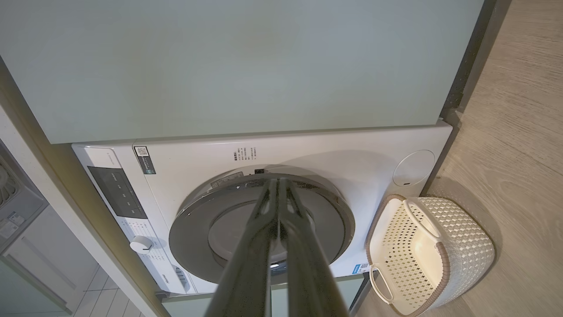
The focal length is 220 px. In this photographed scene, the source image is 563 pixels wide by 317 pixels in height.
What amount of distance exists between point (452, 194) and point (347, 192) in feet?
0.836

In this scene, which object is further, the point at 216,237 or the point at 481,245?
the point at 216,237

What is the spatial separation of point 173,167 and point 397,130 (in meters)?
0.471

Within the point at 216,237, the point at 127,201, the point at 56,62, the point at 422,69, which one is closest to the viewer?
the point at 56,62

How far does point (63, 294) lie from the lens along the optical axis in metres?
1.065

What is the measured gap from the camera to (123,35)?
0.303m

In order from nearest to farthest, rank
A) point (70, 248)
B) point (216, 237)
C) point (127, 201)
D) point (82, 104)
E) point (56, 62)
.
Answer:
point (56, 62) → point (82, 104) → point (127, 201) → point (216, 237) → point (70, 248)

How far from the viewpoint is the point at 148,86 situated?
344 millimetres

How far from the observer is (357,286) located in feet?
2.798

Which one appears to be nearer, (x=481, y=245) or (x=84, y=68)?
(x=84, y=68)

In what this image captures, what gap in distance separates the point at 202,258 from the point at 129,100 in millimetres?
449

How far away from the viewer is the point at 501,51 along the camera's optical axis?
388 millimetres

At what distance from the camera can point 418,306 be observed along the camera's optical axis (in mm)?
517

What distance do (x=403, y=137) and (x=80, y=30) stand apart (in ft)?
1.959

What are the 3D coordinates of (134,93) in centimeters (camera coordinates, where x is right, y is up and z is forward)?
(-23.8, 10.6, 34.7)

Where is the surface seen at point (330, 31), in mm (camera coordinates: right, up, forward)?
(80, 201, 339)

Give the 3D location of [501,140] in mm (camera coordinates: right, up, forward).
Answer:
(429, 34, 396)

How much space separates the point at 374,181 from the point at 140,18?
1.816 ft

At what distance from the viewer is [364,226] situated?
0.627 m

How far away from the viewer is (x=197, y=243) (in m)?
0.554

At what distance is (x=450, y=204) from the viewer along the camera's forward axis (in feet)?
1.606

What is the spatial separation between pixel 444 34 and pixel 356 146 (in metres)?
0.248
